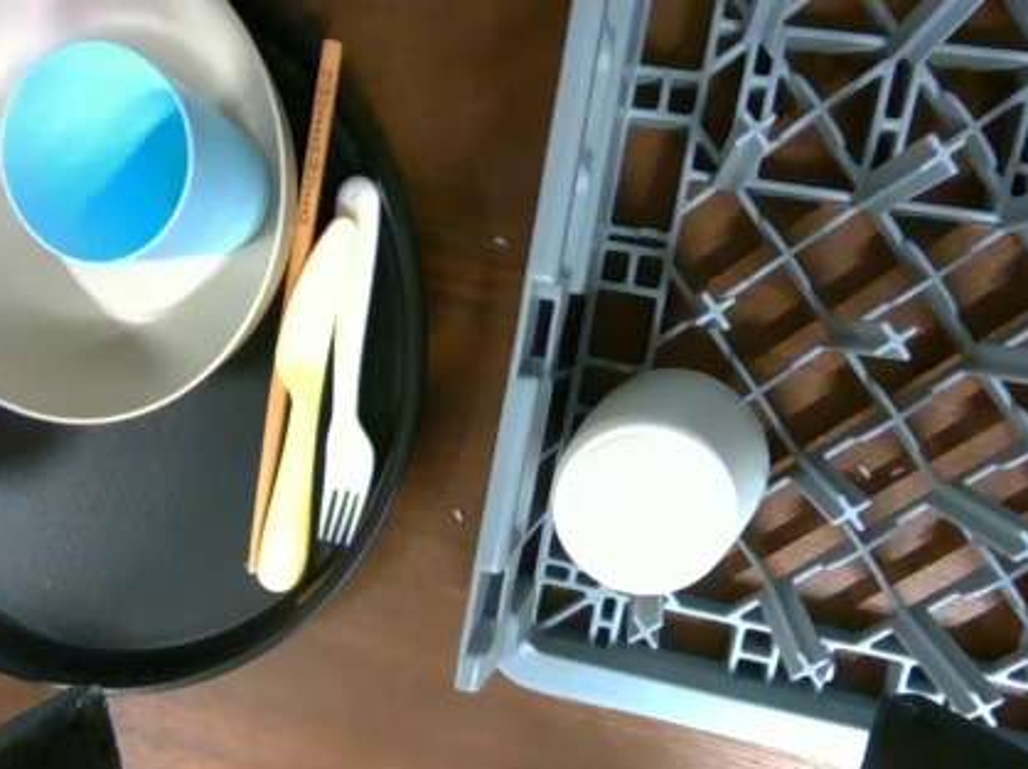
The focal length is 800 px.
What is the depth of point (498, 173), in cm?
34.0
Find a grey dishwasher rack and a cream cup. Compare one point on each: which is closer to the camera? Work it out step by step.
Grey dishwasher rack: pixel (746, 689), depth: about 33.3 cm
Cream cup: pixel (660, 482), depth: about 23.8 cm
Compare the depths: 23.8 < 33.3
Closer: cream cup
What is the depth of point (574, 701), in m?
0.372
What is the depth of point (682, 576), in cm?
24.1
